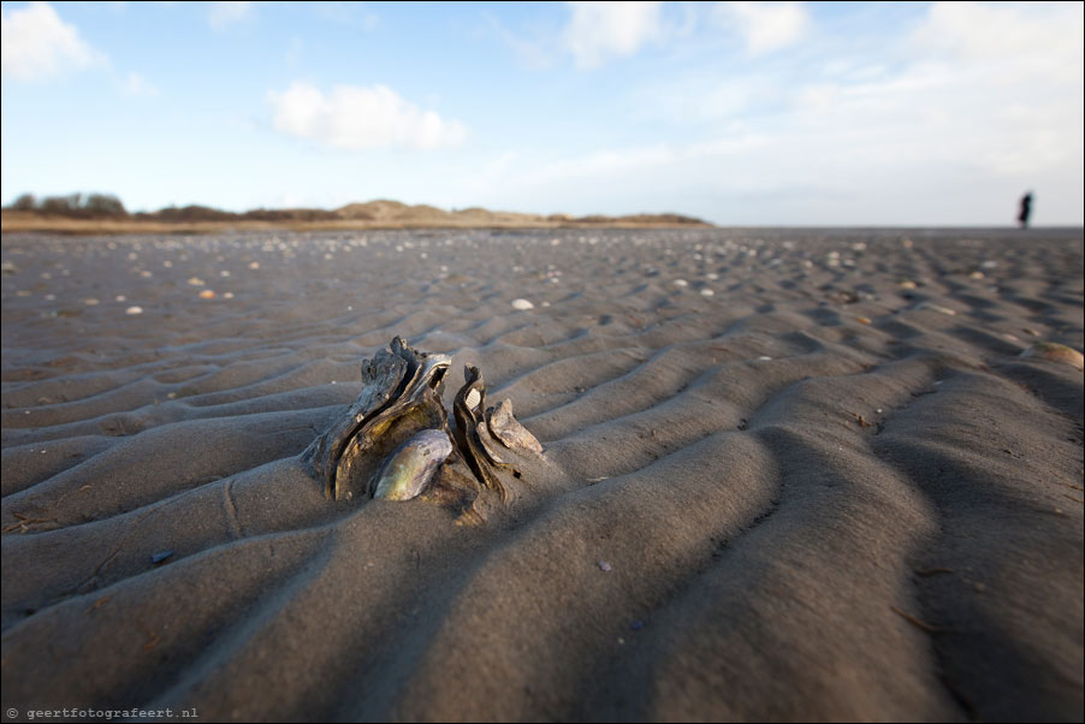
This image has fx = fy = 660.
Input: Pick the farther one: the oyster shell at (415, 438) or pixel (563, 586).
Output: oyster shell at (415, 438)
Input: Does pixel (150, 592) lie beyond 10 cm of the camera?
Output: Yes.
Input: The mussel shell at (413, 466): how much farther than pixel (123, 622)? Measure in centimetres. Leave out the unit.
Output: 8.3
